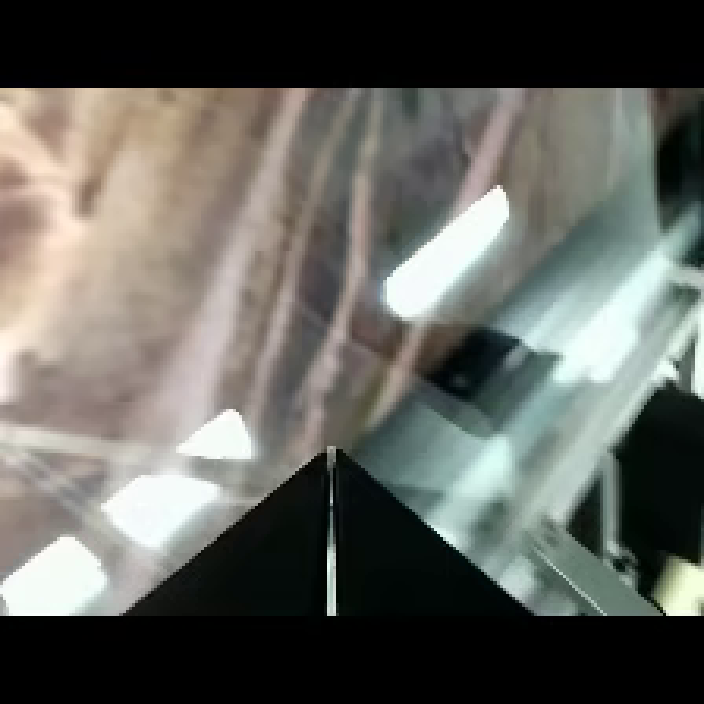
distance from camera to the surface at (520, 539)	0.545 m
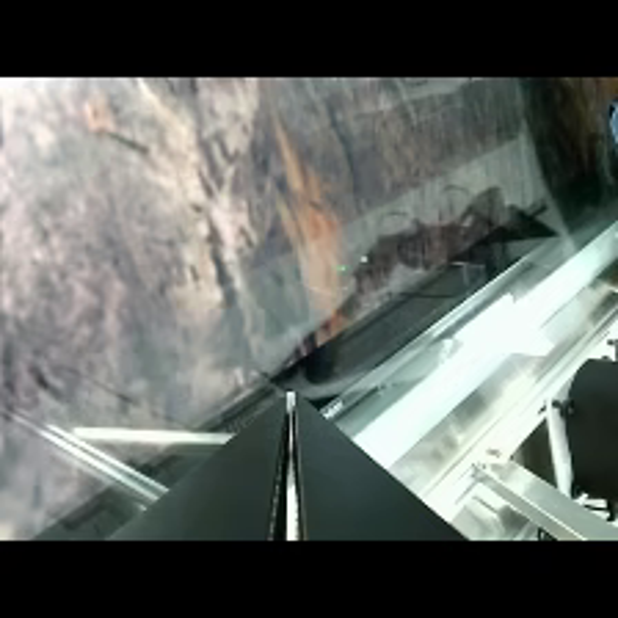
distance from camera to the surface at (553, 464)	0.649 m
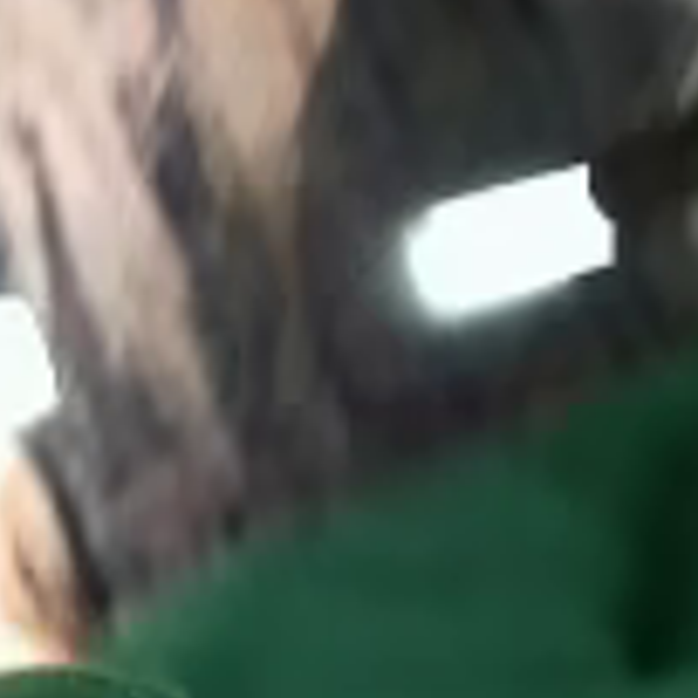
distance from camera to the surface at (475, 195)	0.777 m
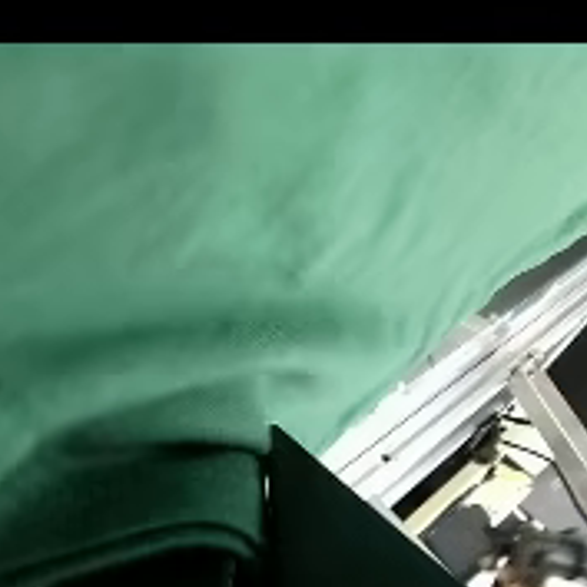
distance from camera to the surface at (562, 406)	0.552 m
